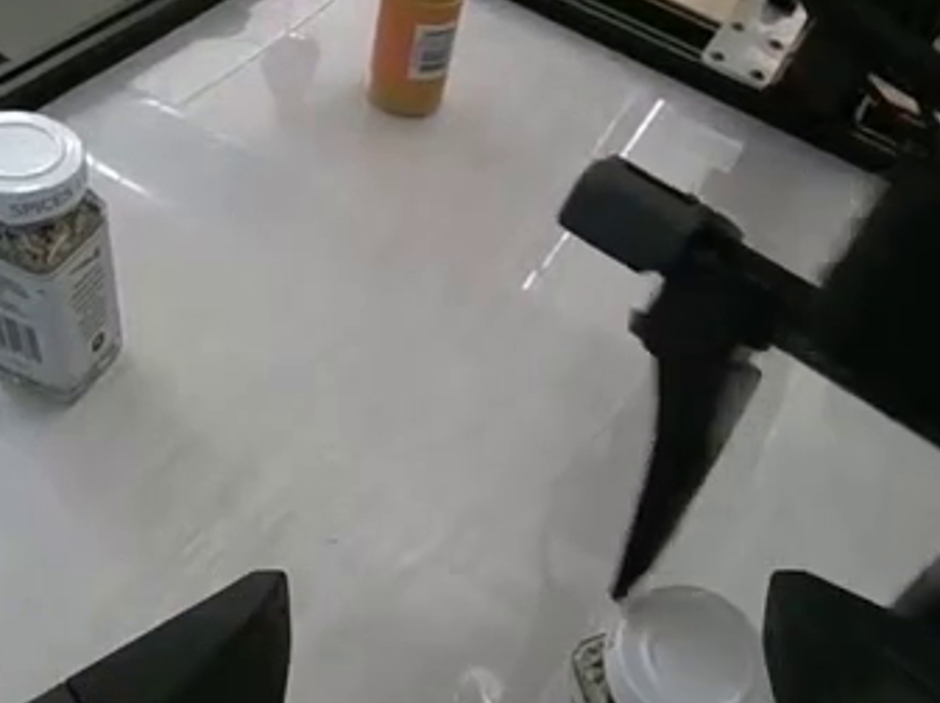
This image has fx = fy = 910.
If the robot kept only the right half of the image, would the white-capped jar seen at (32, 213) still be visible?
1. no 2. yes
1
Which side edge of the image, left or right, would the white-capped jar reach first if pushed sideways along the shortest route out?
1. right 2. left
2
Suppose a check flags an error unless the lid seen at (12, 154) sits left of the gripper from the camera's view. Would the check pass?
1. no 2. yes
2
If the gripper moves left in the camera's view, relative to the lid is it heading toward it or away from it?
1. toward it 2. away from it
1
